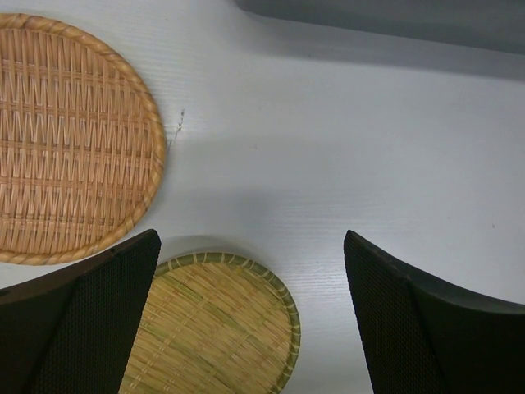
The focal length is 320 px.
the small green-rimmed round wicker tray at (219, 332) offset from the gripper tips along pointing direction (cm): 1.3
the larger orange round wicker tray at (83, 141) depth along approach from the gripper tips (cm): 10.8
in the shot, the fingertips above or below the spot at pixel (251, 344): above
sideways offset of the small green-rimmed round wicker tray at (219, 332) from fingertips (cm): 3.4 to the left
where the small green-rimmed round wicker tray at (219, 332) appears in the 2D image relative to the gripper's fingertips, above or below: below
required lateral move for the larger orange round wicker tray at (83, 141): left
